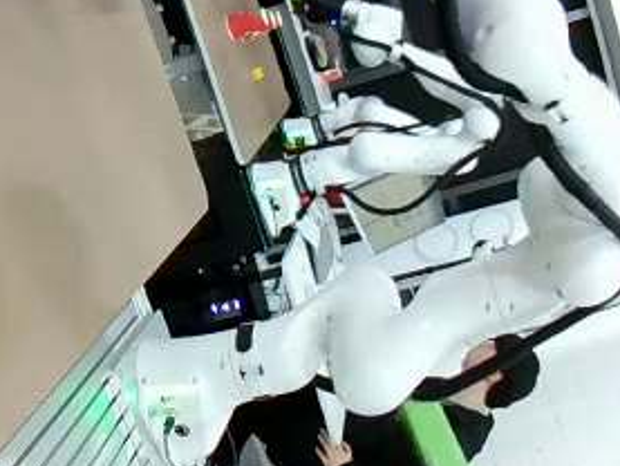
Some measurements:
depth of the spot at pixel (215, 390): 113.5 centimetres.
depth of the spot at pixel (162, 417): 112.1 centimetres.
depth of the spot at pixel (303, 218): 253.0 centimetres.
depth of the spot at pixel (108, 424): 104.4 centimetres.
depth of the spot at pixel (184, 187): 120.1 centimetres.
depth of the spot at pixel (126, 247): 91.8 centimetres.
